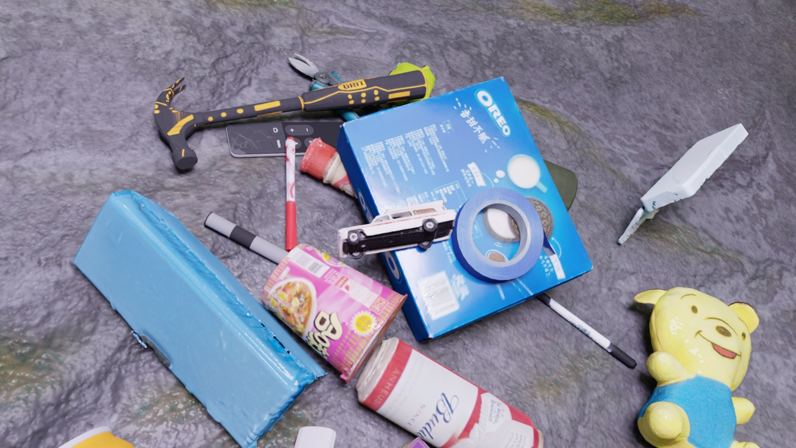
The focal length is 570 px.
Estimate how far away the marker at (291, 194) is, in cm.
61.7
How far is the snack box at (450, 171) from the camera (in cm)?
60.8
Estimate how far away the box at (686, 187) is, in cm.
75.2
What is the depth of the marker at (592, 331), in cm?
65.9
